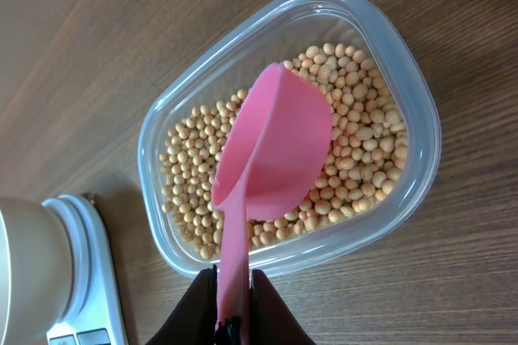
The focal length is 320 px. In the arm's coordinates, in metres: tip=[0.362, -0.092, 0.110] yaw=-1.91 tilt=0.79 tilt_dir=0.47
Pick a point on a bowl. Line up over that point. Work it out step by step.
Bowl: pixel (309, 19)
Where the gripper would land: (307, 255)
Error right in the picture ≈ 0.002 m
Error up in the picture ≈ 0.110 m
Picture right, in the arm's axes = (cos(yaw), sin(yaw)) = (cos(-1.91), sin(-1.91)) = (-0.333, -0.943)
Picture up, in the arm's axes = (-sin(yaw), cos(yaw)) = (0.943, -0.333)
Move = error right × picture right + error up × picture up = 0.002 × (-0.333, -0.943) + 0.110 × (0.943, -0.333) = (0.103, -0.039) m
Goal = tip + move = (0.362, -0.092) + (0.103, -0.039) = (0.465, -0.131) m
Length of the move = √(0.103² + (-0.039)²) = 0.110 m
Lined up before the move (within 0.02 m)? 0.110 ≥ 0.02, so no
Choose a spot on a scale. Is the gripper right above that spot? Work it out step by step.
Scale: pixel (90, 325)
Where the gripper would land: (307, 255)
Error right in the picture ≈ -0.269 m
Error up in the picture ≈ -0.113 m
Picture right, in the arm's axes = (cos(yaw), sin(yaw)) = (cos(-1.91), sin(-1.91)) = (-0.333, -0.943)
Picture up, in the arm's axes = (-sin(yaw), cos(yaw)) = (0.943, -0.333)
Move = error right × picture right + error up × picture up = -0.269 × (-0.333, -0.943) + (-0.113) × (0.943, -0.333) = (-0.017, 0.291) m
Goal = tip + move = (0.362, -0.092) + (-0.017, 0.291) = (0.345, 0.199) m
Length of the move = √((-0.017)² + 0.291²) = 0.291 m
Lined up (within 0.02 m)? 0.291 ≥ 0.02, so no
